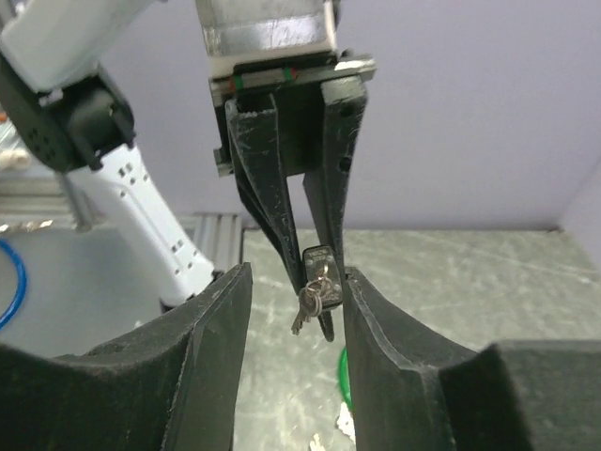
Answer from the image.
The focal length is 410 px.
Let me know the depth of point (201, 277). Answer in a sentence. I'd say 51.3 cm.
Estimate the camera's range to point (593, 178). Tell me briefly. Around 81.7 cm.
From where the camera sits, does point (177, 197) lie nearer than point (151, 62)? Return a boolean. false
